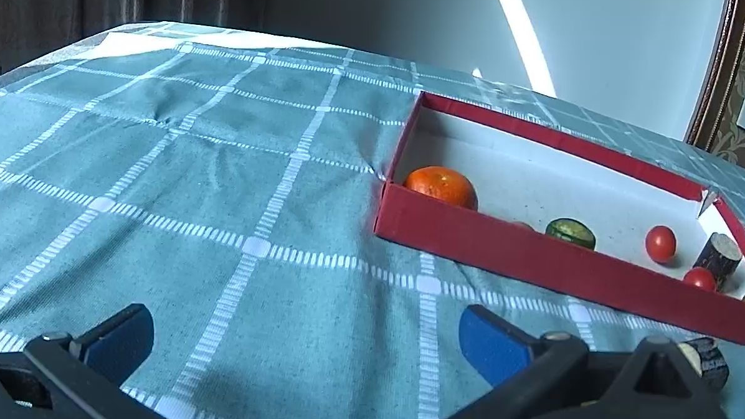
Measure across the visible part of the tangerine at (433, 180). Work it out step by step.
Physical size ~ 4.0 cm
Opposite edges: (410, 172), (477, 196)
Apparent size = sqrt((477 - 410)**2 + (196 - 172)**2) = 71 px
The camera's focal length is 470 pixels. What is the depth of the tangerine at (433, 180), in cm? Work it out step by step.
Depth = focal length * physical size / apparent size = 470 * 4.0 / 71 = 26.5 cm
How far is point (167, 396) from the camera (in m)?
0.15
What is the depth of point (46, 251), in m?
0.20
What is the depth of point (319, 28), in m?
1.24
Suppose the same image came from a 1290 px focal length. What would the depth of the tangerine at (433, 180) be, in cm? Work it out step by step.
Depth = focal length * physical size / apparent size = 1290 * 4.0 / 71 = 72.7 cm
